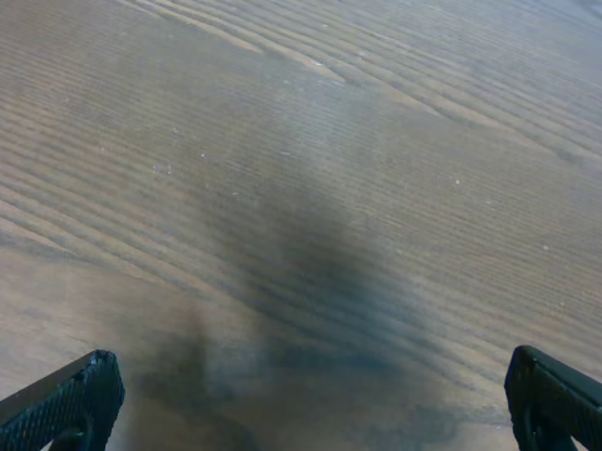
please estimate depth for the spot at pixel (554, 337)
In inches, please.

8.5 in

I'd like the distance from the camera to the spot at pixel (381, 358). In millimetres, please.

193 mm

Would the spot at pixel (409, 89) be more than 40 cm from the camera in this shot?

no

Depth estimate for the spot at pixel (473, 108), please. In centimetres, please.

29.9 cm

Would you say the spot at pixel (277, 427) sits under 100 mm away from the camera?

no

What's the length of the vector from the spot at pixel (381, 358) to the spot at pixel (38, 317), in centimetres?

15.5 cm

